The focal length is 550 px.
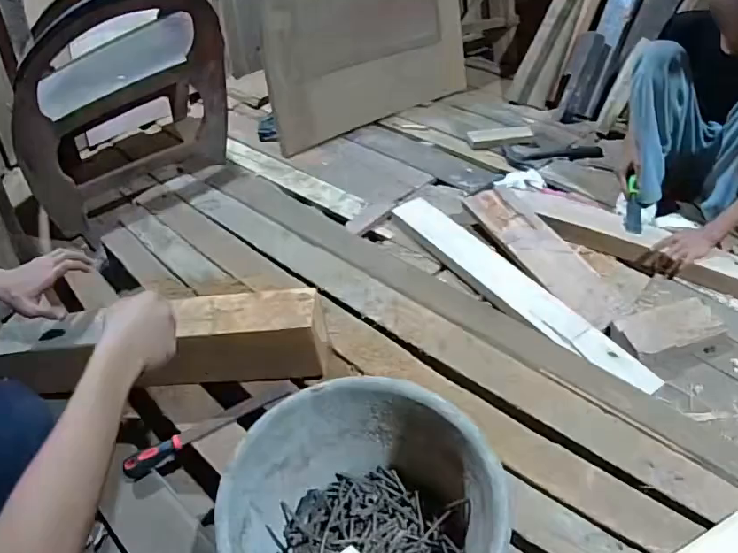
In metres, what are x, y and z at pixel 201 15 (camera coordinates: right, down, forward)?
(-0.436, -0.618, 1.158)

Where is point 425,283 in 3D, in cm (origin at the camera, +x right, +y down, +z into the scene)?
(10.1, 1.2, 97.5)

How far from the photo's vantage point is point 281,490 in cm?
58.8

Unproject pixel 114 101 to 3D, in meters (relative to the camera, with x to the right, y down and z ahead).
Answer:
(-0.677, -0.455, 1.240)

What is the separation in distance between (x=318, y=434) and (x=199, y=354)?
0.298 m

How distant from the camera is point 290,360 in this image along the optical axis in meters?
0.802

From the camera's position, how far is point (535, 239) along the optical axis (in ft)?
3.716

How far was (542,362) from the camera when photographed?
82.2cm

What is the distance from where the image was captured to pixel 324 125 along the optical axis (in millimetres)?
1580

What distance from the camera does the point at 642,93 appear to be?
3.558 ft

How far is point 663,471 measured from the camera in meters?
0.637

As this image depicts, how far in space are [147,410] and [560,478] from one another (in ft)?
2.364

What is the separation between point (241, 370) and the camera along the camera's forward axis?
80.5 cm

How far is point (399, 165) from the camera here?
150.3cm
